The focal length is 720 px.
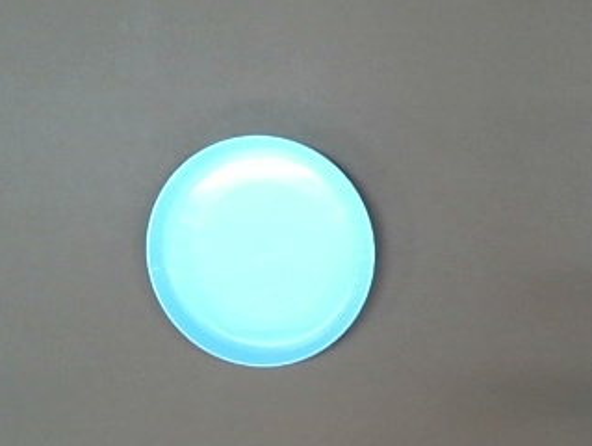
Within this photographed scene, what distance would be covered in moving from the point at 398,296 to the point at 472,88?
0.174 meters

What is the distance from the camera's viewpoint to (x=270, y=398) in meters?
0.607

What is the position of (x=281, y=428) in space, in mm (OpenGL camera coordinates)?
(-13, -176, -607)

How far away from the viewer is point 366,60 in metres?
0.581

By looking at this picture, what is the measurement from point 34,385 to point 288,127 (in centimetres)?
31.4

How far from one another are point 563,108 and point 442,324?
195 mm

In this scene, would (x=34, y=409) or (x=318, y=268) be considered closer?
(x=318, y=268)

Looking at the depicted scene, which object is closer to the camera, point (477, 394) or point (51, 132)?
point (477, 394)

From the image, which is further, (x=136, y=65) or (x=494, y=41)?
(x=136, y=65)

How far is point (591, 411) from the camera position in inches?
22.07

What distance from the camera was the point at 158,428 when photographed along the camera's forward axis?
2.053 ft

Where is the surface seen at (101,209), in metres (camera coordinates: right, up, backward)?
(-0.159, 0.009, -0.625)

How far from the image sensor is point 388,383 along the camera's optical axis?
589mm

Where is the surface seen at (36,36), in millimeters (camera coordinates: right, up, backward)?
(-204, 146, -626)

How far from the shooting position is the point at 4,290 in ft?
2.109

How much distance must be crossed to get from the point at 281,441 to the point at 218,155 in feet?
0.801

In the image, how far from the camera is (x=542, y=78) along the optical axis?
0.558 m

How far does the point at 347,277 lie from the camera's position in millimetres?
583

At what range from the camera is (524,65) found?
1.837ft

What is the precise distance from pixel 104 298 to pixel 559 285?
37.9 cm

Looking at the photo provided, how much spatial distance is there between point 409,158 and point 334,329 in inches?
5.88
